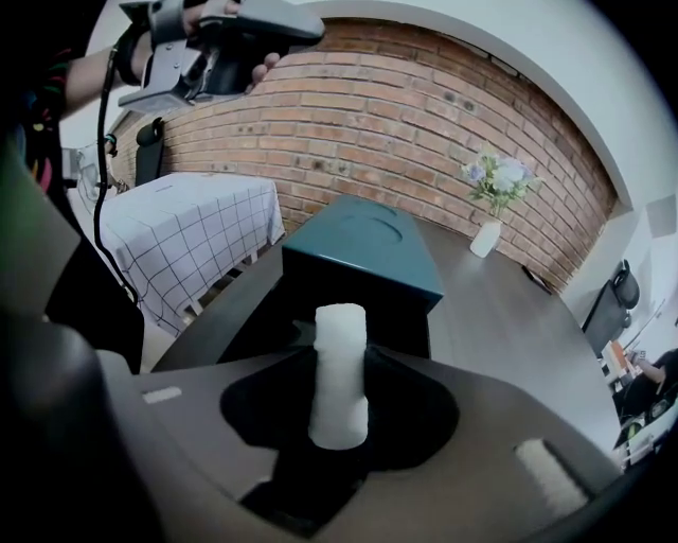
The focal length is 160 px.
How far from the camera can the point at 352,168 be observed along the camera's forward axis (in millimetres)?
516

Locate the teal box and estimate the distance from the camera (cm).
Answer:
(364,247), 15.6 cm

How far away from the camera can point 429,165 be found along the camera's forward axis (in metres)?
0.444

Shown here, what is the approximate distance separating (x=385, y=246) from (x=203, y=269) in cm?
51.0

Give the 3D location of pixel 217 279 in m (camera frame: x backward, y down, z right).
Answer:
(-0.458, 0.036, -0.412)

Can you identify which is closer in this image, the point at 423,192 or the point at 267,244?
the point at 423,192

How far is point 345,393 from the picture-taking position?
0.264ft

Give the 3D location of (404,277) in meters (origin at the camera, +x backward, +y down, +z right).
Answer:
(-0.130, 0.007, 0.054)

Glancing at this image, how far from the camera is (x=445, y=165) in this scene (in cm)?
42.6

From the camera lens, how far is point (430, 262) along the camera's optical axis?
15.8cm

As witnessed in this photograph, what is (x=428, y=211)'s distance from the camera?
531 mm

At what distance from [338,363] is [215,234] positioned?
0.515m

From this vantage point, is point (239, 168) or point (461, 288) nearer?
point (461, 288)

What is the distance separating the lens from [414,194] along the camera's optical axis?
0.512m

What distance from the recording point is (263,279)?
7.71 inches

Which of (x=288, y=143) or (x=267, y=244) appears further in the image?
(x=267, y=244)

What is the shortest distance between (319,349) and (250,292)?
0.129m

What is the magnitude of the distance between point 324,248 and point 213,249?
46.2 centimetres
